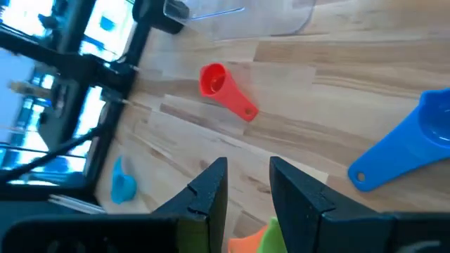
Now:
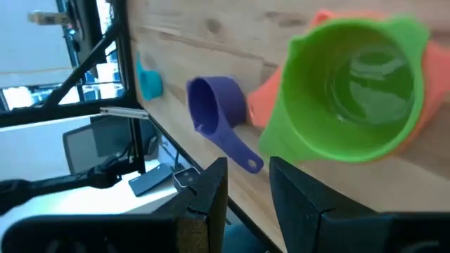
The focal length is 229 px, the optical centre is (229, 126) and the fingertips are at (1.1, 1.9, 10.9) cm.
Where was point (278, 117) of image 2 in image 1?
out of view
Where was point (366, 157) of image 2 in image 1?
out of view
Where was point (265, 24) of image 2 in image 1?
[247, 183]
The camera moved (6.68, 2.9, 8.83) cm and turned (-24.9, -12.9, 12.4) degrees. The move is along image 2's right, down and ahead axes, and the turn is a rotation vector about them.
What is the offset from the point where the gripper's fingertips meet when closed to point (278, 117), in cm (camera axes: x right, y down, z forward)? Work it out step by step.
Same point in image 1: out of view, so can't triangulate
Estimated depth ~ 16.8 cm
Right of the camera = (x - centre x) * depth / focal length = (278 - 229) * 16.8 / 229 = 3.6 cm
Down from the camera = (y - centre y) * depth / focal length = (117 - 126) * 16.8 / 229 = -0.7 cm
From the fingertips = (right, down, depth) - fingertips = (3.6, -0.7, 16.8) - (1.1, 1.9, 10.9) = (2.5, -2.6, 5.9) cm
Would closing now pinch that exact spot? no
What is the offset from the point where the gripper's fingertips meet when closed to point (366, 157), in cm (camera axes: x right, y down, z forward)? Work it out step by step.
Same point in image 1: out of view, so can't triangulate
Estimated depth ~ 12.6 cm
Right of the camera ~ 7.7 cm
Down from the camera ~ 1.7 cm
From the fingertips = (right, down, depth) - fingertips = (7.7, 1.7, 12.6) - (1.1, 1.9, 10.9) = (6.6, -0.2, 1.7) cm
Would closing now pinch that exact spot? no
